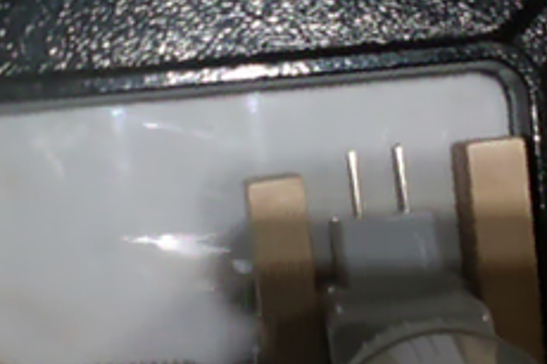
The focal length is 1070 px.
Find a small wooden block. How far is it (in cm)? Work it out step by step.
Location: (493, 177)
Edges: (465, 255), (534, 249)
Apparent span = √((534 − 465)² + (255 − 249)²) = 69 px
Physical span ≈ 1.7 cm
Distance = focal length × physical span ÷ apparent span = 1070 × 1.7 ÷ 69 = 26.4 cm
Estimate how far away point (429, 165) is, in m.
0.295
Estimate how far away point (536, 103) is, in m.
0.281
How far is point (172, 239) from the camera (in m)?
0.295
